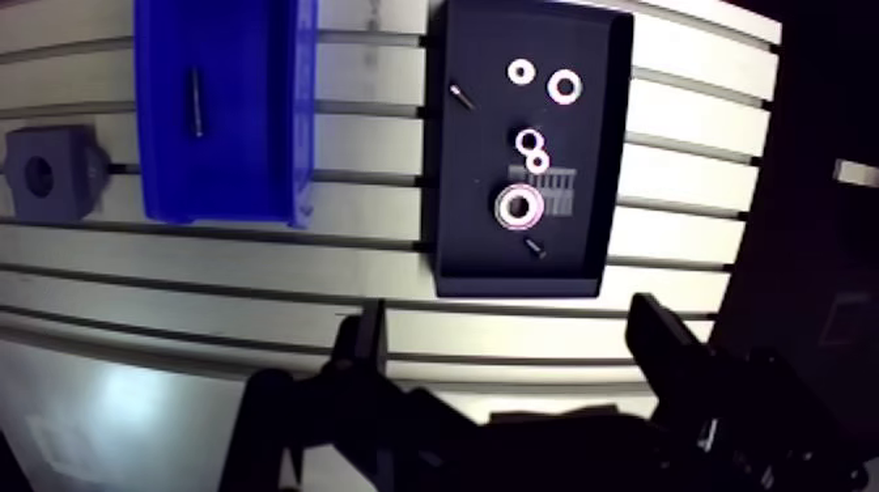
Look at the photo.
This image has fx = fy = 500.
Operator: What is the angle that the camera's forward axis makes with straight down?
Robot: 23 deg.
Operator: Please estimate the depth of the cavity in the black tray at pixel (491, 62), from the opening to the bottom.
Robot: 24 millimeters.
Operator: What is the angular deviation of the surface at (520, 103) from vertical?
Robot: 89 deg.
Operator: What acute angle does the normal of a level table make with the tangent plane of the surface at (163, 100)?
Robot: 4 deg.
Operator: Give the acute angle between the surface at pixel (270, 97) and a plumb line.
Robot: 89 deg.
